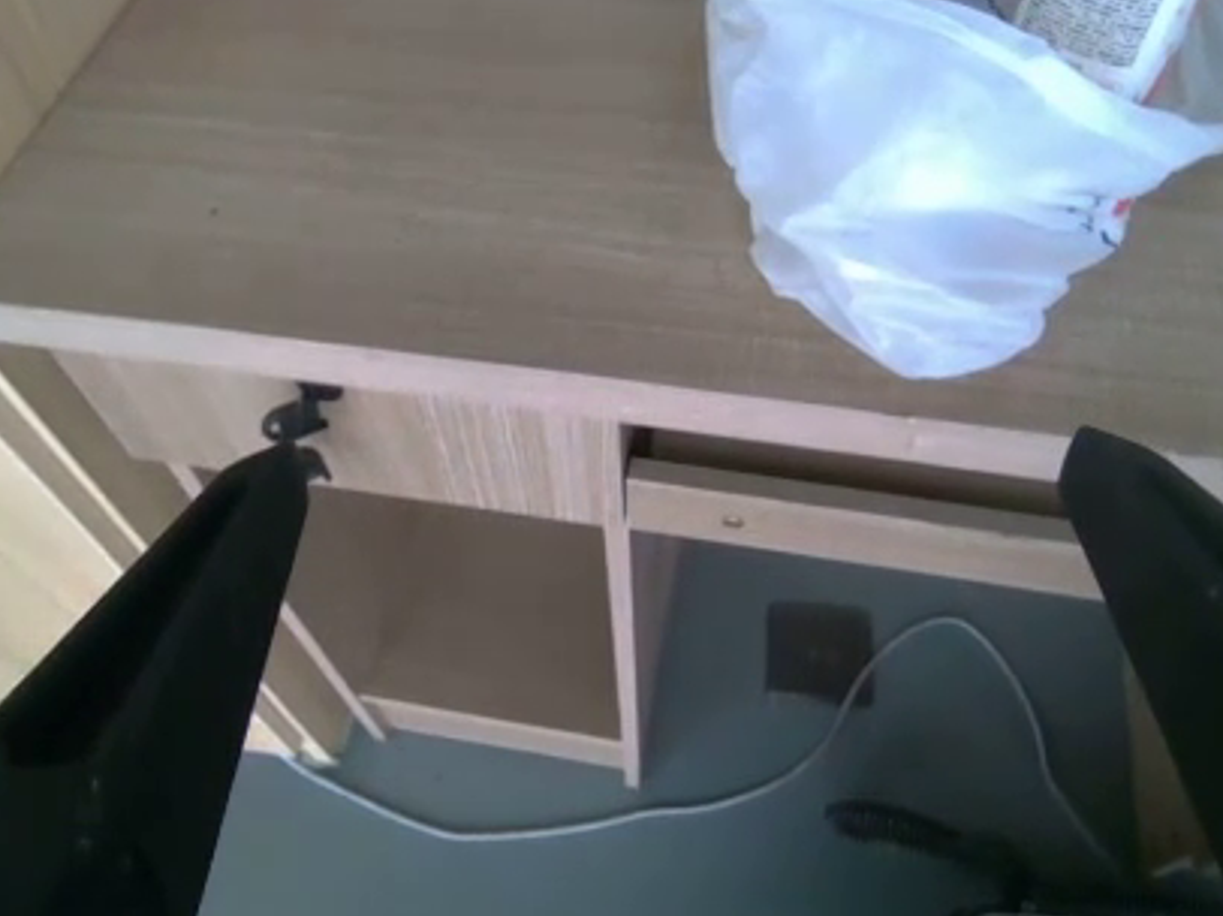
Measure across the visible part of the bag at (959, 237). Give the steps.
Actual size: about 12.5 cm
Opposite edges: (946, 376), (981, 10)
Size in pixels = sqrt((981 - 946)^2 + (376 - 10)^2) = 368 px
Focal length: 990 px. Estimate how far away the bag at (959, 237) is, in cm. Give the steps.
Distance = focal length * actual size / size in pixels = 990 * 12.5 / 368 = 33.6 cm
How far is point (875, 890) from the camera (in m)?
0.952
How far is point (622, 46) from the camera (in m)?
0.507
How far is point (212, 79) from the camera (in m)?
0.501
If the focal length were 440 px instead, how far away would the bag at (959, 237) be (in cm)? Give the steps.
Distance = focal length * actual size / size in pixels = 440 * 12.5 / 368 = 14.9 cm
